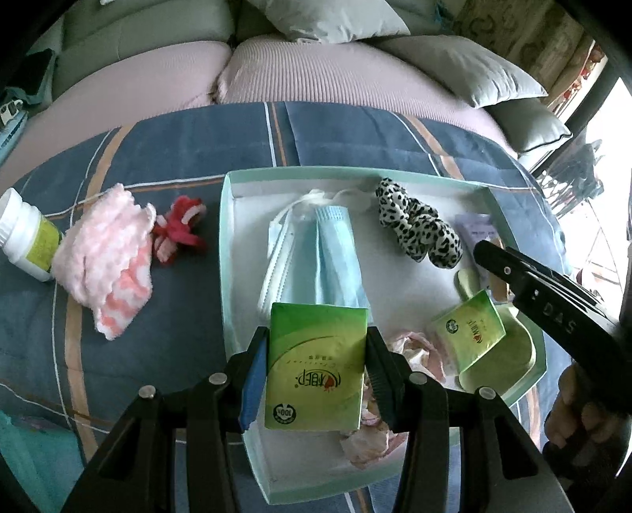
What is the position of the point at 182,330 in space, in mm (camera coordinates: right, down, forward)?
(-91, 41, 145)

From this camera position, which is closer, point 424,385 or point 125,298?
point 424,385

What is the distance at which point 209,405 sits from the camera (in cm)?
6.2

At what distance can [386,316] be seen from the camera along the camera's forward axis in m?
0.172

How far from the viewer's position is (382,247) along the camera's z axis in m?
0.193

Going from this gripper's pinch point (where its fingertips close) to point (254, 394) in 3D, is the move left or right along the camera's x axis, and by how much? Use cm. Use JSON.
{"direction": "left", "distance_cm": 2.2}

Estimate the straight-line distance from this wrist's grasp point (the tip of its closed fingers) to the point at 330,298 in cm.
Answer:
2.8

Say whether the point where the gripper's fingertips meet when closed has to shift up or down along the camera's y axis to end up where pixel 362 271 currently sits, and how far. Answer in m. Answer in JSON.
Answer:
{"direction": "up", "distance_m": 0.034}

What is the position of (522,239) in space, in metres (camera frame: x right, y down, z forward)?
(0.284, -0.044, 0.238)

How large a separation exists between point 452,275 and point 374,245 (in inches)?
3.22

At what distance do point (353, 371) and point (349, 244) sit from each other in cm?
8.9

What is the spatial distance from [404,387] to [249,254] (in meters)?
0.137

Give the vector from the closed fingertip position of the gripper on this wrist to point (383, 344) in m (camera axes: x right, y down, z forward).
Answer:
(0.030, -0.003, -0.032)

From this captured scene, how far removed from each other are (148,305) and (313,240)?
0.423 ft

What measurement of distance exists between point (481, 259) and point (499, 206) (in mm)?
140

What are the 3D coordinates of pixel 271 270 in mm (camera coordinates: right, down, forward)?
(-27, 0, 151)

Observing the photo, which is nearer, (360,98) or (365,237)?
(365,237)

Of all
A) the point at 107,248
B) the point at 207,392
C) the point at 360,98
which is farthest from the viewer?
the point at 360,98

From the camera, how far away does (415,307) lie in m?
0.179

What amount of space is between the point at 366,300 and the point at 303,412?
0.290ft

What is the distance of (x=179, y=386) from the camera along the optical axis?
131 millimetres

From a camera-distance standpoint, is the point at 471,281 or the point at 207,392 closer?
the point at 207,392

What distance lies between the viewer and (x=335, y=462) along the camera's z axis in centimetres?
12.8

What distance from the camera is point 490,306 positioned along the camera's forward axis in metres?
0.161

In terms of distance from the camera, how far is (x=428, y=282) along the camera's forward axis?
0.190 meters

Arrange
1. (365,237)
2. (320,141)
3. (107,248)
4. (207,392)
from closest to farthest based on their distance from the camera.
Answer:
1. (207,392)
2. (107,248)
3. (365,237)
4. (320,141)

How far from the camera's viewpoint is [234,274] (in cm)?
16.5
